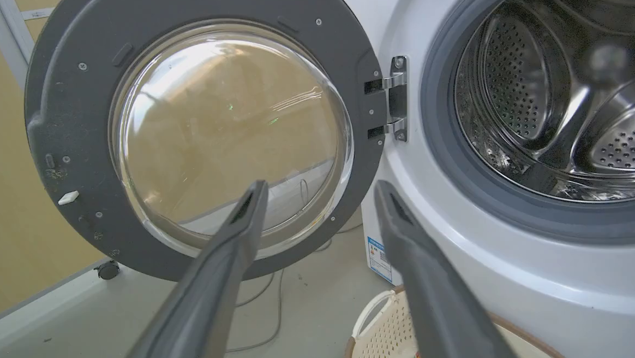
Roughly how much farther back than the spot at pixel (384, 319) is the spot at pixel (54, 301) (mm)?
309mm
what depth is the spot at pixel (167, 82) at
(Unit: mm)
293mm
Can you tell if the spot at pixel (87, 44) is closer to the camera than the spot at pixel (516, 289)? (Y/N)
Y
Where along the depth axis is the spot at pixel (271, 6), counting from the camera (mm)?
307mm
